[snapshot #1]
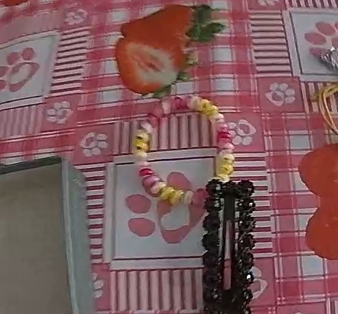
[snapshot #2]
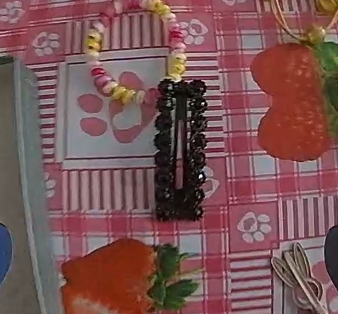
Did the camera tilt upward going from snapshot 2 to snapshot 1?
yes
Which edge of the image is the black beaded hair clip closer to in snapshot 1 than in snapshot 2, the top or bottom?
bottom
